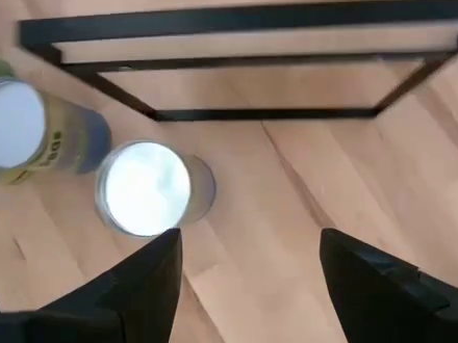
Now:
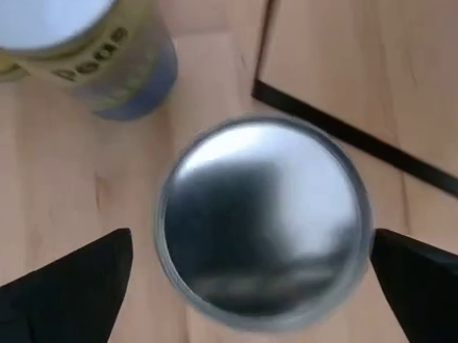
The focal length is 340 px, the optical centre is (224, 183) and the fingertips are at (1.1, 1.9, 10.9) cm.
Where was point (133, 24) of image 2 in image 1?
[62, 125]
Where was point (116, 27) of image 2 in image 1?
[53, 133]
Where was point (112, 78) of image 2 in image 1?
[67, 153]
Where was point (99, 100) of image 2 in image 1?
[72, 166]
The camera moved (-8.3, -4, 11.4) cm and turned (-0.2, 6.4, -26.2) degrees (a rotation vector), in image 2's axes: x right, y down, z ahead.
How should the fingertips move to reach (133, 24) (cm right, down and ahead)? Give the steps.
Match in image 1: (62, 125)
Lens distortion: small
Without the rotation = (62, 125) rotated by (0.2, -6.4, 26.2) degrees = (60, 42)
Shift in x = 60 - 133 = -73 px
Pixels from centre = 60 - 224 = -164 px
Depth = (focal length * move right - pixels from centre * move ahead) / shift = (340 * (-8.3) - (-164) * 11.4) / (-73) = (-2822 - (-1869.6)) / (-73) = -952.4 / (-73) = 13.0 cm
Right of the camera = (x - centre x) * depth / focal length = (133 - 224) * 13.0 / 340 = -3.5 cm
Down from the camera = (y - centre y) * depth / focal length = (24 - 183) * 13.0 / 340 = -6.1 cm
From the fingertips = (right, down, depth) - fingertips = (-3.5, -6.1, 13.0) - (1.1, 1.9, 10.9) = (-4.6, -8.0, 2.1) cm
Between the fingers? no
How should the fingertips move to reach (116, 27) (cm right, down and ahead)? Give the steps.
Match in image 1: (53, 133)
Lens distortion: small
Without the rotation = (53, 133) rotated by (0.2, -6.4, 26.2) degrees = (47, 45)
Shift in x = 47 - 116 = -69 px
Pixels from centre = 47 - 224 = -177 px
Depth = (focal length * move right - pixels from centre * move ahead) / shift = (340 * (-8.3) - (-177) * 11.4) / (-69) = (-2822 - (-2017.8)) / (-69) = -804.2 / (-69) = 11.7 cm
Right of the camera = (x - centre x) * depth / focal length = (116 - 224) * 11.7 / 340 = -3.7 cm
Down from the camera = (y - centre y) * depth / focal length = (27 - 183) * 11.7 / 340 = -5.4 cm
From the fingertips = (right, down, depth) - fingertips = (-3.7, -5.4, 11.7) - (1.1, 1.9, 10.9) = (-4.8, -7.3, 0.8) cm
Between the fingers? no
